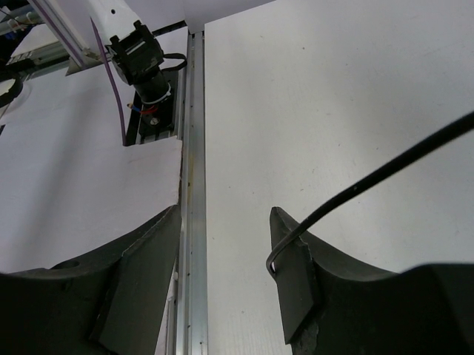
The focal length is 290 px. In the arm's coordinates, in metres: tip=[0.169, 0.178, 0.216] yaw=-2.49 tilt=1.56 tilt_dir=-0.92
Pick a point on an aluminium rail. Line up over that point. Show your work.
Aluminium rail: pixel (194, 148)
Spot straight below the gripper: (277, 313)
Offset right in the picture ≈ -0.120 m
Offset up in the picture ≈ 0.271 m
Picture right, in the arm's axes = (cos(yaw), sin(yaw)) = (cos(-2.49), sin(-2.49)) = (-0.795, -0.606)
Picture up, in the arm's axes = (-sin(yaw), cos(yaw)) = (0.606, -0.795)
Move = offset right × picture right + offset up × picture up = -0.120 × (-0.795, -0.606) + 0.271 × (0.606, -0.795) = (0.260, -0.143) m
Goal = tip + move = (0.169, 0.178) + (0.260, -0.143) = (0.429, 0.035) m
Distance to move = √(0.260² + (-0.143)²) = 0.297 m
Lined up before moving (within 0.02 m)? 0.297 ≥ 0.02, so no
